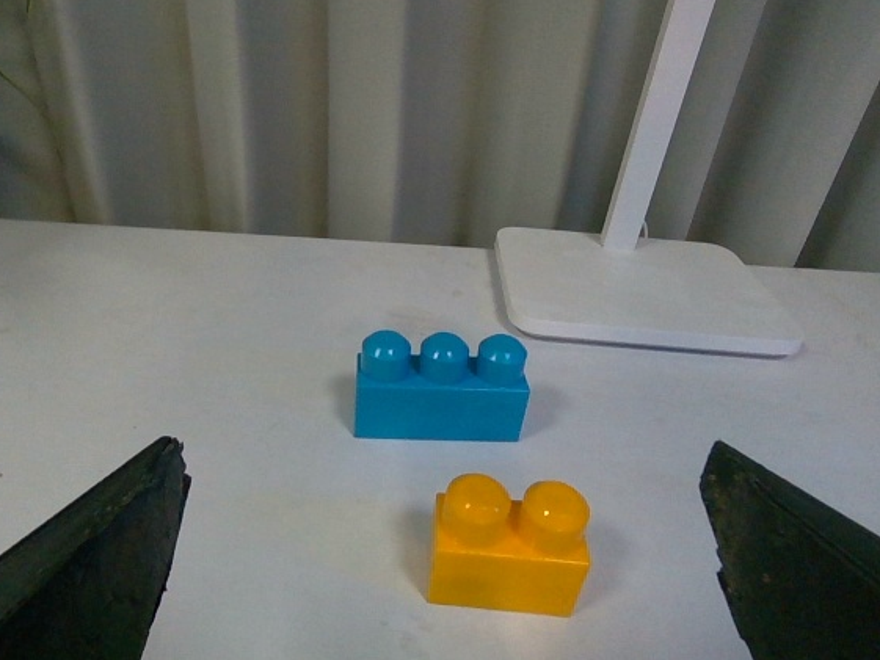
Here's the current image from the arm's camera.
> Hey, is the blue three-stud brick near (x=440, y=392) within 100 mm of your fingertips right now? (Y/N)
N.
